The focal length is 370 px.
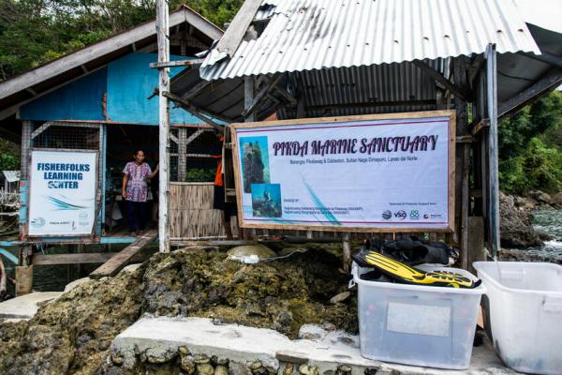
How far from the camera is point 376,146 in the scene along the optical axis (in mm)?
4520

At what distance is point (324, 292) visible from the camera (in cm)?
470

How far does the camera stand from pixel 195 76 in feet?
20.0

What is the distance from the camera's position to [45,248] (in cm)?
1182

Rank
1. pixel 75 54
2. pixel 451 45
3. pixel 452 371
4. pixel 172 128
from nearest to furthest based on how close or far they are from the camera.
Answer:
1. pixel 452 371
2. pixel 451 45
3. pixel 75 54
4. pixel 172 128

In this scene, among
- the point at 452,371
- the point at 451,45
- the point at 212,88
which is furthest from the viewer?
the point at 212,88

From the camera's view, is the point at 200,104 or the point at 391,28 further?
the point at 200,104

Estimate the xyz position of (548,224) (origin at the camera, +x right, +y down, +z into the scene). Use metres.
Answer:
(16.64, 2.30, 23.03)

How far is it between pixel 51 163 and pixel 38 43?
84.2 feet

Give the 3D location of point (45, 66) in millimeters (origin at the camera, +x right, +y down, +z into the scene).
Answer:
(-5171, -2662, 8125)

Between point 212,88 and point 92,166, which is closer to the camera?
point 212,88

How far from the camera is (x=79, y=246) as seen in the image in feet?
37.8

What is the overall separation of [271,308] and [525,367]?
94.4 inches

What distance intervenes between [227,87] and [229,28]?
51.0 inches

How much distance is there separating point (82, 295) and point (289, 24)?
4857 millimetres

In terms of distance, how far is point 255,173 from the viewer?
514 centimetres

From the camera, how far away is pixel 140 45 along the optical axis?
9.48 metres

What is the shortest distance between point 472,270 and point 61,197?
861 centimetres

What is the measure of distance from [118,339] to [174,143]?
6.99 m

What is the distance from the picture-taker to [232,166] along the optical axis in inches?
221

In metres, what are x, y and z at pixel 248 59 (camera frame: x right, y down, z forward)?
(-0.44, -1.74, 5.05)

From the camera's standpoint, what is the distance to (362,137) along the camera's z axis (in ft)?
15.0
